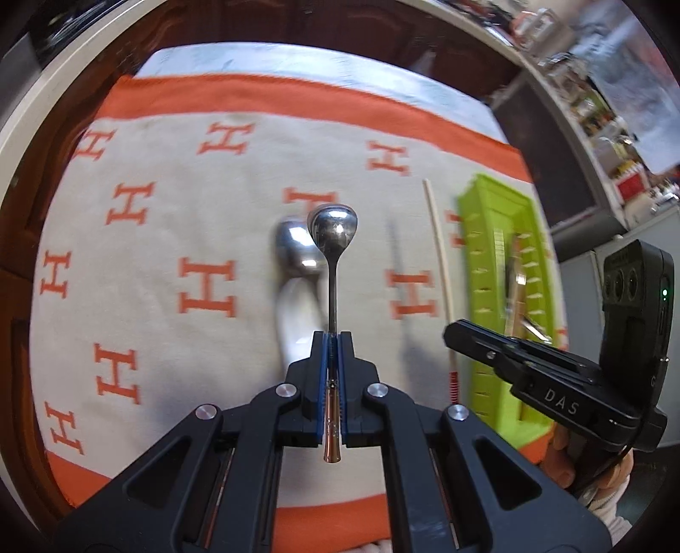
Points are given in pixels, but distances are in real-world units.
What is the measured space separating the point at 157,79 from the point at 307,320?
1.146ft

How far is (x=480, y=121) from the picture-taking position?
374 millimetres

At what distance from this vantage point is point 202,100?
223 mm

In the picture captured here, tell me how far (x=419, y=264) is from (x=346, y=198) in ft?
0.297

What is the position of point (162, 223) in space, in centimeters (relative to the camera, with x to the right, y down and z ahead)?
(-14.1, -3.6, 18.0)

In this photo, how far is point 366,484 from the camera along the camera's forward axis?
6.33 inches

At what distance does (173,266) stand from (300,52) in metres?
0.361

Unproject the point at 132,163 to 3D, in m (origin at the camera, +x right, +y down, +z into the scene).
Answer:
(-0.195, -0.101, 0.183)

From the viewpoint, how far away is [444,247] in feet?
0.809

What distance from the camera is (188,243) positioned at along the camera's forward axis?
7.18 inches

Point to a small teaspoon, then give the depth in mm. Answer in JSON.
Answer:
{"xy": [333, 231], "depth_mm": 121}

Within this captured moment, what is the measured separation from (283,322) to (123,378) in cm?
13.9

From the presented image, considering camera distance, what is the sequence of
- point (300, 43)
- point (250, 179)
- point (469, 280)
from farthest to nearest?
1. point (300, 43)
2. point (469, 280)
3. point (250, 179)

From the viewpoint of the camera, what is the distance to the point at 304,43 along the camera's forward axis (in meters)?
0.569

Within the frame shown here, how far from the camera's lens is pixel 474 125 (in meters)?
0.358

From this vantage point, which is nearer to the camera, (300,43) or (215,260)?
(215,260)

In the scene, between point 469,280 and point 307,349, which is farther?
point 469,280

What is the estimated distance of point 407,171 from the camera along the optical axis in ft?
0.860
